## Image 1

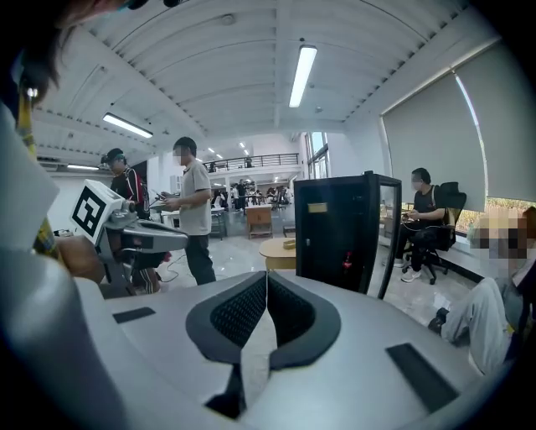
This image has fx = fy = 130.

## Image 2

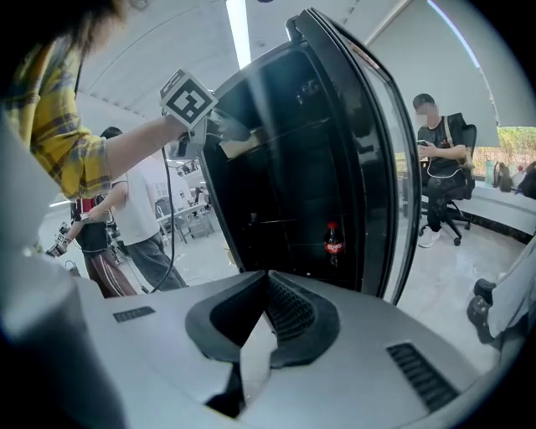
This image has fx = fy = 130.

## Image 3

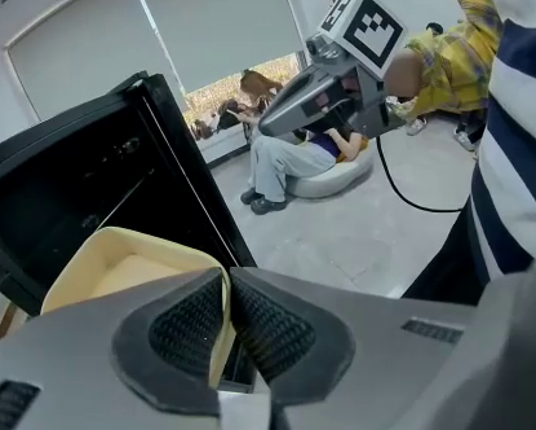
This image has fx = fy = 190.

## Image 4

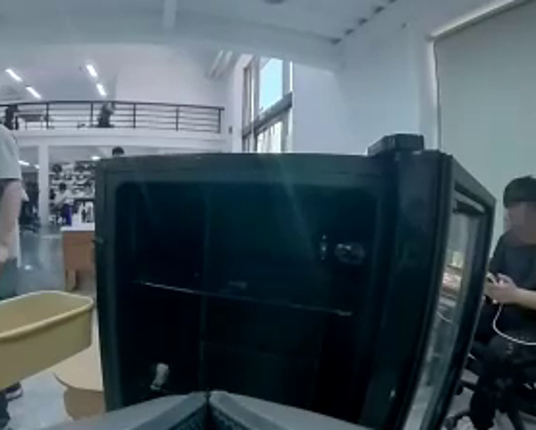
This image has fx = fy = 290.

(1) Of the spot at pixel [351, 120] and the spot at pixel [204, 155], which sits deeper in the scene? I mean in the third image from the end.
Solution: the spot at pixel [204, 155]
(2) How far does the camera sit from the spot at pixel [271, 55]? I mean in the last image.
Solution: 2.920 m
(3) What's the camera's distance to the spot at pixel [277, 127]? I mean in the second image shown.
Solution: 0.249 m
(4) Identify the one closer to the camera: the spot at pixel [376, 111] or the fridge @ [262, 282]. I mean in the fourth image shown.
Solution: the fridge @ [262, 282]
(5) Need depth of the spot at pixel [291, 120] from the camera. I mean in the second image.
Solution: 0.227 m
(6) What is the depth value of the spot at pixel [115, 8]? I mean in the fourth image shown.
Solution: 2.206 m
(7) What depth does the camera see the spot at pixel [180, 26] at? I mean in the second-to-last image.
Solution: 1.322 m
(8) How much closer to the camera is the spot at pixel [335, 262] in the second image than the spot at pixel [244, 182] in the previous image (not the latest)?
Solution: 1.510 m
